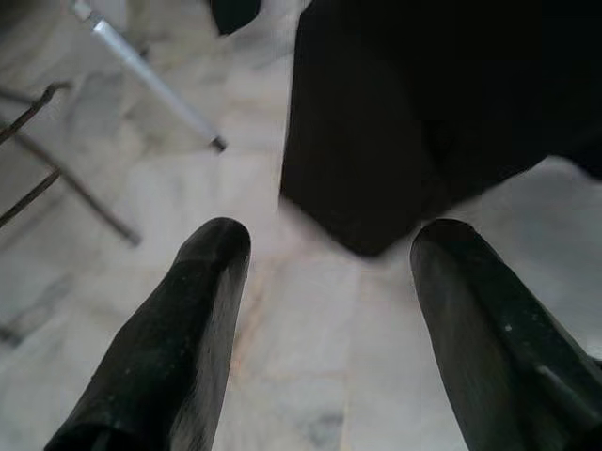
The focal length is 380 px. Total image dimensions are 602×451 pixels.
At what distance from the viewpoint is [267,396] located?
29.33 inches

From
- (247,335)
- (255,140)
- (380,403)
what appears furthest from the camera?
(255,140)

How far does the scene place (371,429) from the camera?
2.212 ft

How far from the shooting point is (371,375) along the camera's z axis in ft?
2.303

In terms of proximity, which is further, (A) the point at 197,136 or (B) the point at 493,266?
(A) the point at 197,136

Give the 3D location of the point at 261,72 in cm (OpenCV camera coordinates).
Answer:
(-10.3, -39.2, 95.8)

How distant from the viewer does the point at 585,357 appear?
7.1 centimetres

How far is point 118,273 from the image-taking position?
2.953 feet

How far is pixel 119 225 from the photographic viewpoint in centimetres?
88.0

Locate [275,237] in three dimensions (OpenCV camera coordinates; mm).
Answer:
(-58, 24, 837)

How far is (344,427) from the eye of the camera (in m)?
0.689

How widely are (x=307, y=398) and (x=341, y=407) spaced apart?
69mm

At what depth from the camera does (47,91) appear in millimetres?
953

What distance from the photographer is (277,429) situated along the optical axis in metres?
0.723

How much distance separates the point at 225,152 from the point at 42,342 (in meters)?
0.638

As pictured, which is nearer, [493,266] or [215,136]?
[493,266]

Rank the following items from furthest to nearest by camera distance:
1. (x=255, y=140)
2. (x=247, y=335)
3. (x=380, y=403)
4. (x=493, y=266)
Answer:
(x=255, y=140), (x=247, y=335), (x=380, y=403), (x=493, y=266)

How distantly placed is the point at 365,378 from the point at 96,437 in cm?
69.5

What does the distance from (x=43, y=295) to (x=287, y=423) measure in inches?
27.33

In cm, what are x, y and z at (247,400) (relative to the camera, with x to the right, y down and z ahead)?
(-10.8, 35.1, 75.5)

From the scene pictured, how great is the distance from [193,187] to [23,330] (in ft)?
1.833

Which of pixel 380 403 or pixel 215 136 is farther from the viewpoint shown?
pixel 215 136
